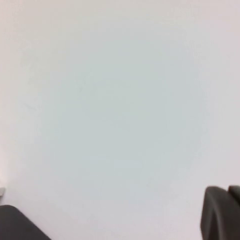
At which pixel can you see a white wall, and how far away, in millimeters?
(110, 99), 687 millimeters

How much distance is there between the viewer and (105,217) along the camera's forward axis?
0.714m

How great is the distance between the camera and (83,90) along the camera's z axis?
0.728 m

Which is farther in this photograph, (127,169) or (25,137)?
(25,137)

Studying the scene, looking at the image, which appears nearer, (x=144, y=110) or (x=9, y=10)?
(x=144, y=110)

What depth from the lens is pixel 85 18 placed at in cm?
71.0

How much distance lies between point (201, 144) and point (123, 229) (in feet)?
0.881

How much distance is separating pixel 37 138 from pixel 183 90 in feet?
1.434

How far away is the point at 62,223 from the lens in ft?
2.601

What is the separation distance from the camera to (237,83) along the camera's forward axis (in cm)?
54.1

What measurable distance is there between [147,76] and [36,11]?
375 mm

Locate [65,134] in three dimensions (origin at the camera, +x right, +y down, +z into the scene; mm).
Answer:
(-139, 38, 772)

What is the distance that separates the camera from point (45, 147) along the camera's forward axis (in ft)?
2.677

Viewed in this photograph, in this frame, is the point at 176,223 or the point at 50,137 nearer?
the point at 176,223

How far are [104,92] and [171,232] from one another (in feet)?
1.090

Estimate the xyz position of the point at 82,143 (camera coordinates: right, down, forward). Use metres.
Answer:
(-0.092, 0.059, 0.743)

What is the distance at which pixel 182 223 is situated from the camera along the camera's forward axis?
1.988 feet

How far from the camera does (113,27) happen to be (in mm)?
670
